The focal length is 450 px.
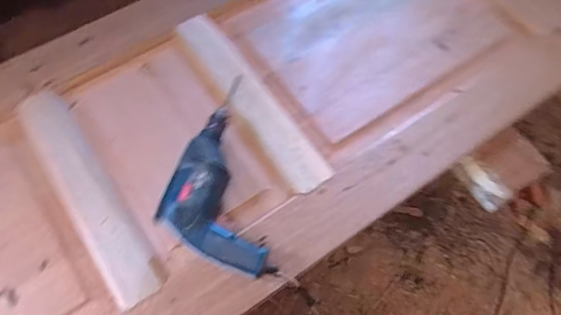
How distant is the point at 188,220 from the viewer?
0.648 metres

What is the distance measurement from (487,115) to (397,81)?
0.165m

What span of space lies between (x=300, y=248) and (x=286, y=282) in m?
0.055

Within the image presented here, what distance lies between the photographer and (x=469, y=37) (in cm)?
87.6

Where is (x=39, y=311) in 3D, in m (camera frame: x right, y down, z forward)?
(-0.343, 0.219, 0.641)

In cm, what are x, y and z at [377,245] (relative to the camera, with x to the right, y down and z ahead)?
(33.6, 30.6, 155.9)

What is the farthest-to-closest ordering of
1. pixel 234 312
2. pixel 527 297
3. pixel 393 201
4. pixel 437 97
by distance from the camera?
pixel 527 297 > pixel 437 97 > pixel 393 201 > pixel 234 312

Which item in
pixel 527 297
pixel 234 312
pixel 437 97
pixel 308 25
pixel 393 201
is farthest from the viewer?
pixel 527 297

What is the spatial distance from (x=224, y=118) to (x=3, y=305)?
0.422 metres

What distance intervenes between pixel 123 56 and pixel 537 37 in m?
0.797

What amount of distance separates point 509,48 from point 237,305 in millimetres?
689

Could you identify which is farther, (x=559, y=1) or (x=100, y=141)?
(x=559, y=1)

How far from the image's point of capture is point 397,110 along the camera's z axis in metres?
0.798

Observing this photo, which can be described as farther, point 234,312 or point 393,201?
point 393,201

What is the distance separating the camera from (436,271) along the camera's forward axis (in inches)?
60.29

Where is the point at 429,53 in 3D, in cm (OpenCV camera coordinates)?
(28.1, -19.8, 85.1)

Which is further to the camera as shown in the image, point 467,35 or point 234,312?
point 467,35

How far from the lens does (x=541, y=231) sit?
1599mm

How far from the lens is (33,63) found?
0.840 metres

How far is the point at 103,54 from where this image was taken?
845mm

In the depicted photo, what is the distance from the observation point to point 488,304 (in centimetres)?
148.6

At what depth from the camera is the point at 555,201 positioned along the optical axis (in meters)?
1.620

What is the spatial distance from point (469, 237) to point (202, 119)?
119.8 centimetres
